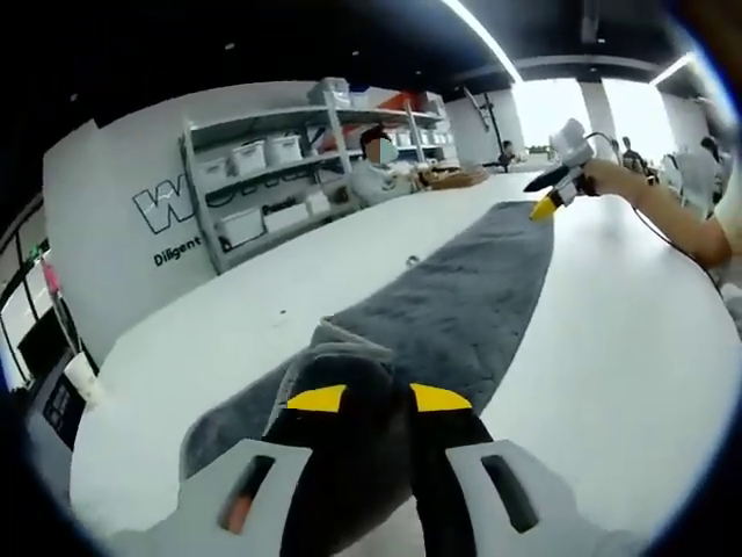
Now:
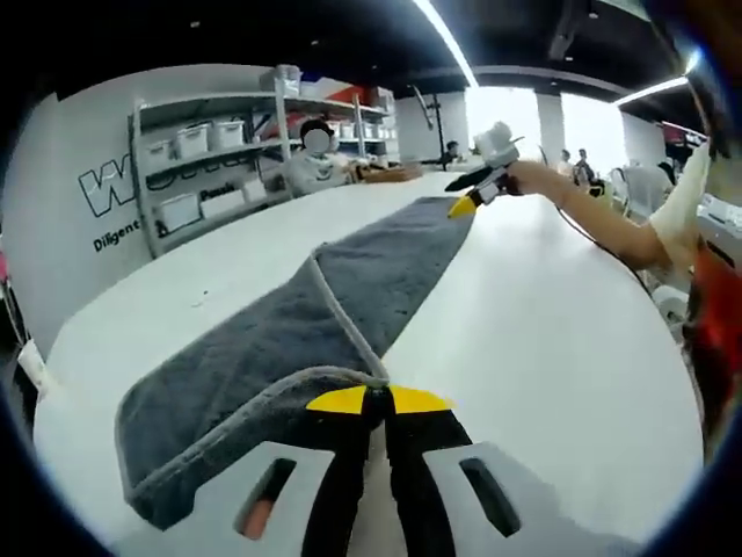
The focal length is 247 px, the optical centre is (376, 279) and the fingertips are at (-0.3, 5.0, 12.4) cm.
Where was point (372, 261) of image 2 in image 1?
[470, 277]
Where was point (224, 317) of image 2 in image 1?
[306, 342]
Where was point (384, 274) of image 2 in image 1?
[487, 291]
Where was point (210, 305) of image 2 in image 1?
[289, 325]
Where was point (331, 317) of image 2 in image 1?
[438, 342]
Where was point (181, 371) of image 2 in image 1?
[259, 402]
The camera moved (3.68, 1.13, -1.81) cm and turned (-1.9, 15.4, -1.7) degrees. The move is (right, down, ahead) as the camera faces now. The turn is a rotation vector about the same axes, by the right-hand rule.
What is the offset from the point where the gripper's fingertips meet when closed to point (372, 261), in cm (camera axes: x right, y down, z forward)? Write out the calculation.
Same point in image 1: (470, 277)
Lens distortion: too large to triangulate
Depth ≈ 31.2 cm
Right of the camera = (x - centre x) * depth / focal length = (372 - 376) * 31.2 / 247 = -0.5 cm
Down from the camera = (y - centre y) * depth / focal length = (261 - 279) * 31.2 / 247 = -2.3 cm
From the fingertips = (right, down, depth) - fingertips = (-0.5, -2.3, 31.2) - (-0.3, 5.0, 12.4) = (-0.2, -7.3, 18.8) cm
Would the fingertips close on that exact spot? no
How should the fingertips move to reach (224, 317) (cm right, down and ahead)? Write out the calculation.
Same point in image 1: (306, 342)
Lens distortion: too large to triangulate
Depth ≈ 24.3 cm
Right of the camera ≈ -17.5 cm
Down from the camera ≈ 4.4 cm
From the fingertips = (right, down, depth) - fingertips = (-17.5, 4.4, 24.3) - (-0.3, 5.0, 12.4) = (-17.2, -0.6, 11.9) cm
Would the fingertips close on that exact spot? no
